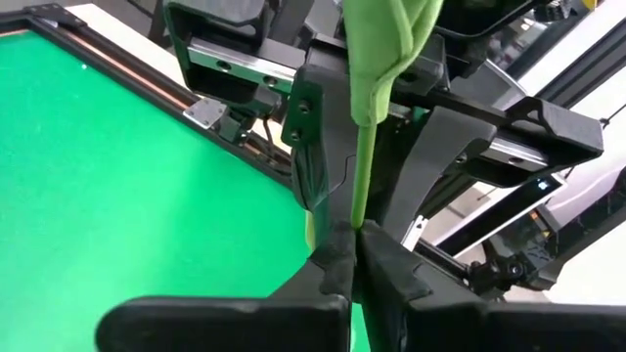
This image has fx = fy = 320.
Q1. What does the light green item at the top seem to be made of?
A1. Soft fabric or felt

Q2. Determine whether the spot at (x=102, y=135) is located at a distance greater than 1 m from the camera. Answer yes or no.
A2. no

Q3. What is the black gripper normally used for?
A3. It is used to grasp and hold objects.

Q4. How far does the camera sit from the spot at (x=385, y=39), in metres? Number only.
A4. 0.08

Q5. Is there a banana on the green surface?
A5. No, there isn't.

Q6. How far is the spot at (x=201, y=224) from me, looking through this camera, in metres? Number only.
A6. 0.45

